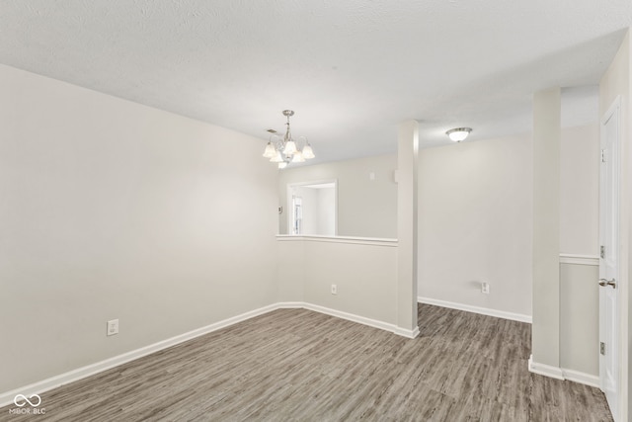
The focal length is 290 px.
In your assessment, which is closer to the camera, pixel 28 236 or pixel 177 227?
pixel 28 236

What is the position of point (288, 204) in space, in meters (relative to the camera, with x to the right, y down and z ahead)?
(-0.62, -0.16, 6.66)

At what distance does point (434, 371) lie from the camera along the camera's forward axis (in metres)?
2.58

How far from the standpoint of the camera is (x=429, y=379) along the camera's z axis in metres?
2.43

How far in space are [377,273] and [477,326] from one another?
140 centimetres

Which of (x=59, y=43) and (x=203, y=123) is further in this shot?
(x=203, y=123)

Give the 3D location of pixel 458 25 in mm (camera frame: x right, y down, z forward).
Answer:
(815, -1061, 1667)

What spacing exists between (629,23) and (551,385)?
2.57 m

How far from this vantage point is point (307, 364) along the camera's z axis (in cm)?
268

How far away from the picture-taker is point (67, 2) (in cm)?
151

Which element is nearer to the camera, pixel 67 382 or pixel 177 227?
pixel 67 382

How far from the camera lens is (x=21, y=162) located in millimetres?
2191

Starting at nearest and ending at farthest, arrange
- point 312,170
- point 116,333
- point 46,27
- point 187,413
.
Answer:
point 46,27 → point 187,413 → point 116,333 → point 312,170

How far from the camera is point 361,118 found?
3250mm

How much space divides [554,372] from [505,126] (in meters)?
2.62

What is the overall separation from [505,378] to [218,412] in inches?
90.9

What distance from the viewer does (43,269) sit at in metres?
2.29

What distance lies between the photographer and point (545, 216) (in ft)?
8.30

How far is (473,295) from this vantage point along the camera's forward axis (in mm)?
4203

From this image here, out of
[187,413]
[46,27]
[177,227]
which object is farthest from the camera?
[177,227]

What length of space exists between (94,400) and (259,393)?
1.19 m

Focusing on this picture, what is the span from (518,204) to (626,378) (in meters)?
2.56

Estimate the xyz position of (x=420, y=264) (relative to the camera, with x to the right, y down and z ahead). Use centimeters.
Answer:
(166, 85, 466)
